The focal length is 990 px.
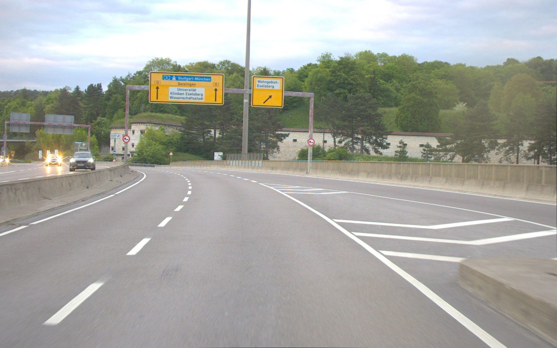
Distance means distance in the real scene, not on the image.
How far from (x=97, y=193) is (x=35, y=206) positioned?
9.12 m

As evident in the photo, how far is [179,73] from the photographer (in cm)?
7689

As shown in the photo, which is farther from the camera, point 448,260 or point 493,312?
point 448,260

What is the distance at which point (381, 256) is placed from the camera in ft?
49.5

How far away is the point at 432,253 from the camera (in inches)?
613

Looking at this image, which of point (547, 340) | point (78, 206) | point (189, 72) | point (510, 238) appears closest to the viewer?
point (547, 340)

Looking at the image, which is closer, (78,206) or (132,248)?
(132,248)

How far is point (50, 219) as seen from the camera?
22.8 metres

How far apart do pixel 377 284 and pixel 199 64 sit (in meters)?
66.2

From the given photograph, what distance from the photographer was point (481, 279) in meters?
11.0

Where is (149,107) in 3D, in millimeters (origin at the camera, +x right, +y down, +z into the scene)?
(-9837, -4837, 76765)

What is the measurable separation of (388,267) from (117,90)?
212 ft

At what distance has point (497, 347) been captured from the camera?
26.4ft

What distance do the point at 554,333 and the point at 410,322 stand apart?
62.4 inches

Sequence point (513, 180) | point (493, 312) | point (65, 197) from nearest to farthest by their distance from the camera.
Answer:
point (493, 312), point (65, 197), point (513, 180)

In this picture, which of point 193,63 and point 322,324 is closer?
point 322,324

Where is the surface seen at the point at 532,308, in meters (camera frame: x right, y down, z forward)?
(2.29, 1.23, 8.91)

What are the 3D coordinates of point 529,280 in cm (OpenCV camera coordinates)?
(257, 111, 1013)

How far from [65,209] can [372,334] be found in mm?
19474

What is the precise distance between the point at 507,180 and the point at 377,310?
3079cm

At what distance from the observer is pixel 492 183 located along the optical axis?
41112 mm

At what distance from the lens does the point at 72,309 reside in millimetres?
9913

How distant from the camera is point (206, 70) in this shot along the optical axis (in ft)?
253
